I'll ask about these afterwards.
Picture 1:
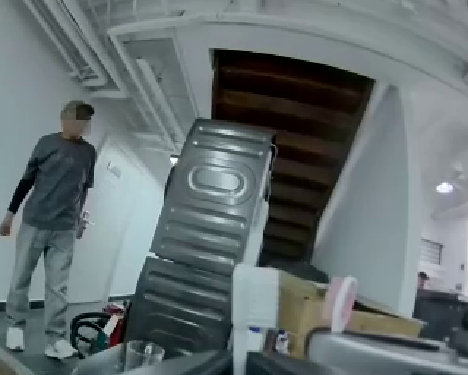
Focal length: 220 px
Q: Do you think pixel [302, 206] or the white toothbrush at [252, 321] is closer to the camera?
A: white toothbrush at [252, 321]
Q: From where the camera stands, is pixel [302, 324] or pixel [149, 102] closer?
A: pixel [302, 324]
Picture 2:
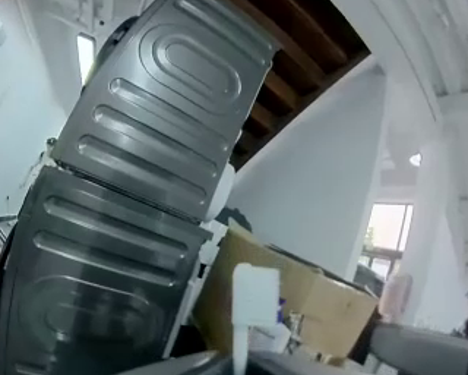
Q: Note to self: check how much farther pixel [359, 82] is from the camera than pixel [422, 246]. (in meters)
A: 0.25
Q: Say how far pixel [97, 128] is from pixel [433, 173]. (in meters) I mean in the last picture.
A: 2.26
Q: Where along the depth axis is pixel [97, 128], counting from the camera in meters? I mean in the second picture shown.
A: 0.54
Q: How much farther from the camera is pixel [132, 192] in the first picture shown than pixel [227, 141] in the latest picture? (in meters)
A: 2.36
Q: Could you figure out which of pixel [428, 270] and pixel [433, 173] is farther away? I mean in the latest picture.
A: pixel [433, 173]
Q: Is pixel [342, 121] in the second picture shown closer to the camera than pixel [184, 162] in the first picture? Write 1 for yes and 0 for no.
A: 0
